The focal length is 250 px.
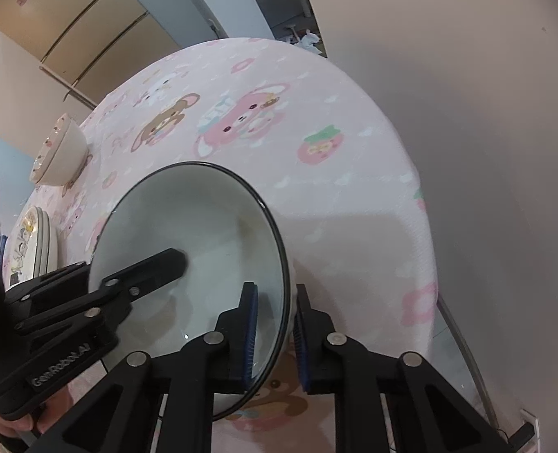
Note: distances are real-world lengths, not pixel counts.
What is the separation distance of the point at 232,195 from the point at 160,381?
0.262 feet

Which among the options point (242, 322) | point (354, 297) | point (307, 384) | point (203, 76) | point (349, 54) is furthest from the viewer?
point (349, 54)

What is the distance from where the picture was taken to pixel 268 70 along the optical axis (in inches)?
8.10

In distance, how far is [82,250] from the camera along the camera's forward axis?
0.225 meters

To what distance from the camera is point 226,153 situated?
185 mm

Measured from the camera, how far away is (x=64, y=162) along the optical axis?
0.250 m

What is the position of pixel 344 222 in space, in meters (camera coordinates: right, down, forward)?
(0.037, -0.002, 0.138)

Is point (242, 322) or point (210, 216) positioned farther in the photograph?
point (210, 216)

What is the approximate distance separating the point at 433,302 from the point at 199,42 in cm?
194.1

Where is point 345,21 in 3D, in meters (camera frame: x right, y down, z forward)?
(0.103, -0.304, 0.272)

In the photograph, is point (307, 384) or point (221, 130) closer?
point (307, 384)

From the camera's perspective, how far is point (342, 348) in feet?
0.233

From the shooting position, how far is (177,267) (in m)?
0.140

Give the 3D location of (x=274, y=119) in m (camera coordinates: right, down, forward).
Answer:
(-0.003, -0.082, 0.181)

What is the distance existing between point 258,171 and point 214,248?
6.3cm

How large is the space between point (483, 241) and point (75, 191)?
2.035ft

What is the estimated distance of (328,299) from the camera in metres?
0.128

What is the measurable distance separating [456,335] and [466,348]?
6.0cm

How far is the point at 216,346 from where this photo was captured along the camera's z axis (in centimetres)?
7.1

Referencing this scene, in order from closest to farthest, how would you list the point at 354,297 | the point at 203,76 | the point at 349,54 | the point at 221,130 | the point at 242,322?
the point at 242,322 → the point at 354,297 → the point at 221,130 → the point at 203,76 → the point at 349,54

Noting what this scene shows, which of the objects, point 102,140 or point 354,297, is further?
point 102,140

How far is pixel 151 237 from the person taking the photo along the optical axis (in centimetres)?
13.3

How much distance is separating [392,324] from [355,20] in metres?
0.368
